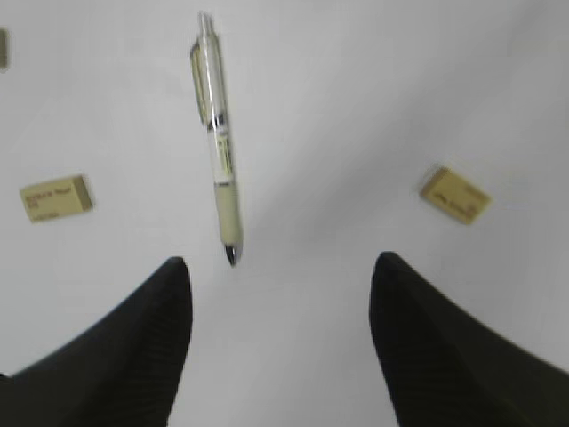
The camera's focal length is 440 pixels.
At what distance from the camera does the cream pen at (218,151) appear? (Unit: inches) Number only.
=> 9.5
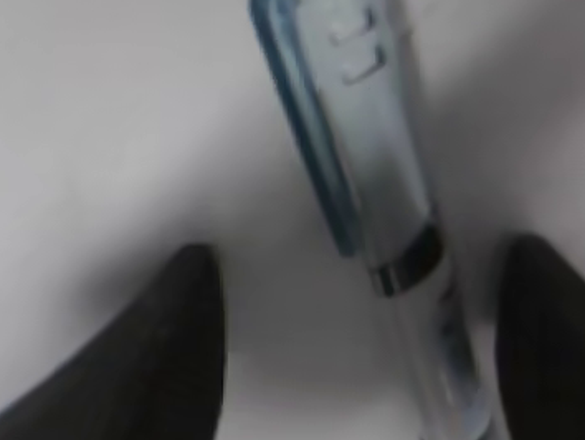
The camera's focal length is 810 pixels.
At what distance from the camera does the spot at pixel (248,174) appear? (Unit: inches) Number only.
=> 4.2
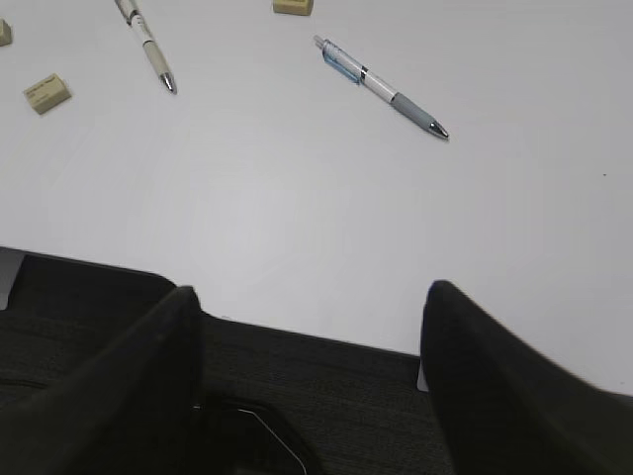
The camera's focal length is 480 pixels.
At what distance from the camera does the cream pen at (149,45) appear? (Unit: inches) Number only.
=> 16.9
